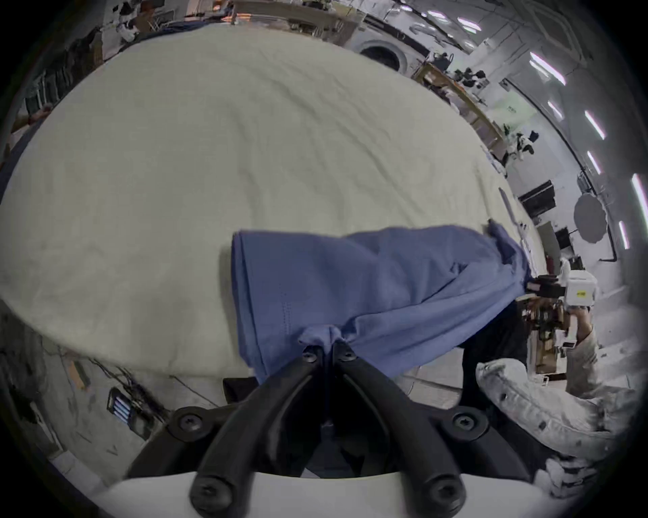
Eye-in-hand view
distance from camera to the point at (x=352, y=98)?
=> 27.6cm
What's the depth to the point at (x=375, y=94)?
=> 33.4cm
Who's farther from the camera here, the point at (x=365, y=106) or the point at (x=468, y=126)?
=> the point at (x=468, y=126)
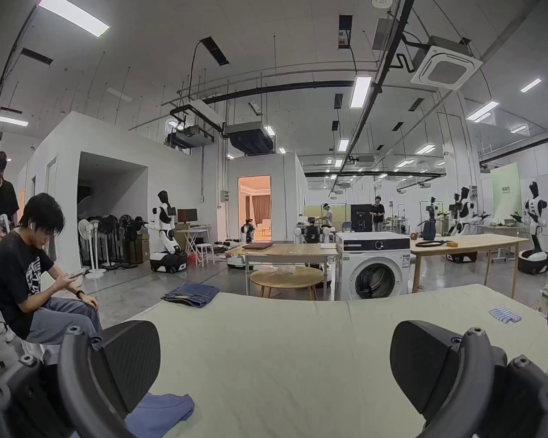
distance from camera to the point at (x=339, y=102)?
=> 673.1cm
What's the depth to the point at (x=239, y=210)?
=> 711.9cm
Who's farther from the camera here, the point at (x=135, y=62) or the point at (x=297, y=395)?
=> the point at (x=135, y=62)
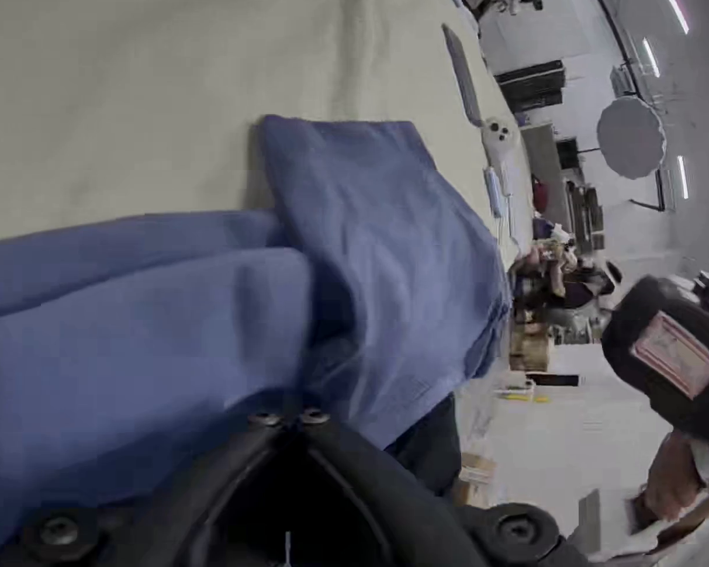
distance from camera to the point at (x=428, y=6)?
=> 38.5cm
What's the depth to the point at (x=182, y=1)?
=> 8.8cm
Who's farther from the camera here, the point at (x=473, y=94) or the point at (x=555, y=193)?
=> the point at (x=555, y=193)
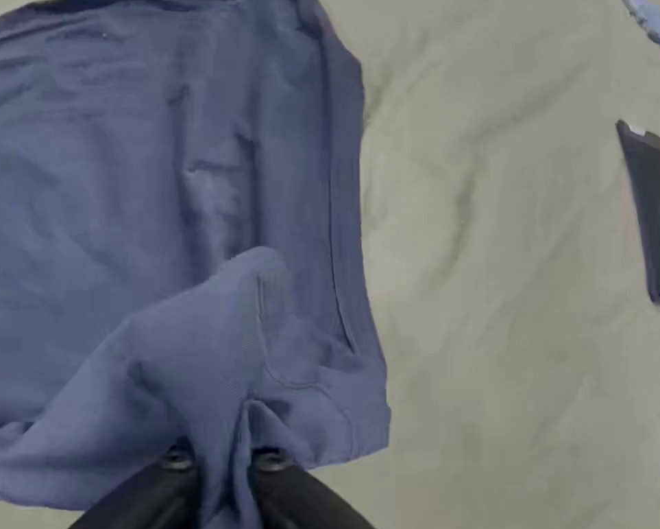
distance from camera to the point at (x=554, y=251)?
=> 24.1cm
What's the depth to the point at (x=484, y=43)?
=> 29.9cm
